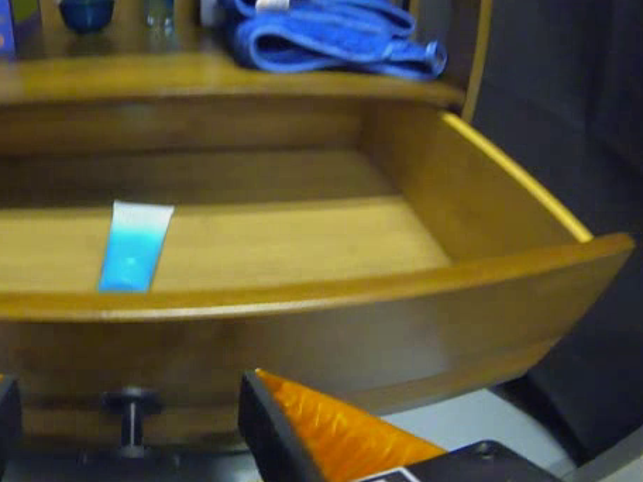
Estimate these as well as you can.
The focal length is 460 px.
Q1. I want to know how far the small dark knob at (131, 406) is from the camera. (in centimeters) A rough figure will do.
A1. About 16 centimeters

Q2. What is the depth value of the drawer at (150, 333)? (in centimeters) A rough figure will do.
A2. About 14 centimeters

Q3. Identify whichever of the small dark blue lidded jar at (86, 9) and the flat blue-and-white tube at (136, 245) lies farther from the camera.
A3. The small dark blue lidded jar

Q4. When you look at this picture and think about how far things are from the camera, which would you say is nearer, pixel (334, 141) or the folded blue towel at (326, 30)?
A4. The folded blue towel at (326, 30)

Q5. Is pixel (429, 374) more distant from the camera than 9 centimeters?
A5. Yes

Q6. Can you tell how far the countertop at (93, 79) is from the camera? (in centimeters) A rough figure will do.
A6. About 29 centimeters

